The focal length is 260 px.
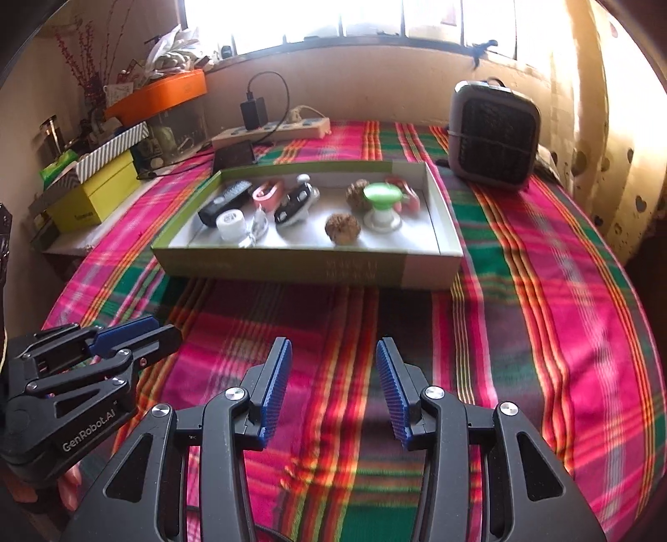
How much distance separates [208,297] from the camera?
0.19m

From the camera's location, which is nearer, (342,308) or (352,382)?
(352,382)

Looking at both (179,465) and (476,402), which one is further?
(476,402)

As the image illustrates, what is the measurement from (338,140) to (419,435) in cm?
45.7

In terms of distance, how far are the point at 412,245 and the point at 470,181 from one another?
0.17 metres

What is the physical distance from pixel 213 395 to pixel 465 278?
0.19m

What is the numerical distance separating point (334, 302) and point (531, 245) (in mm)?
205

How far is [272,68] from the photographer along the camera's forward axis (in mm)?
456

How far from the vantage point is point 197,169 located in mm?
396

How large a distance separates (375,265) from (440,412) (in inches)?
4.18

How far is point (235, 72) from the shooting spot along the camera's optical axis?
46.3 cm

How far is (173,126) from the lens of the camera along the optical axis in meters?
0.45

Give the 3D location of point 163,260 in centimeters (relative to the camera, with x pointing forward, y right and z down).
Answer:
(18.8, -14.7, -1.7)

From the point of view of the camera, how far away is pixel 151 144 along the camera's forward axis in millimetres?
452

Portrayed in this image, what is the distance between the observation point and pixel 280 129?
430 mm

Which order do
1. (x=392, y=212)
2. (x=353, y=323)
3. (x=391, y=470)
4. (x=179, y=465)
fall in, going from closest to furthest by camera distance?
(x=179, y=465)
(x=391, y=470)
(x=353, y=323)
(x=392, y=212)

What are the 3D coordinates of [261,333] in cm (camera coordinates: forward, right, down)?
(16.3, -4.7, 3.5)

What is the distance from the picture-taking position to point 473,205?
9.62 inches

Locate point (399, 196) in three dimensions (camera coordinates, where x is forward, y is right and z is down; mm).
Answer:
(202, 57, -70)

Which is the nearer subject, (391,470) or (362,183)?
(391,470)

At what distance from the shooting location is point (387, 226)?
0.717ft

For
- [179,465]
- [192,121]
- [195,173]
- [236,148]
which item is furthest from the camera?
[192,121]

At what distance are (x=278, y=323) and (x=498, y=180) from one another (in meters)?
0.30
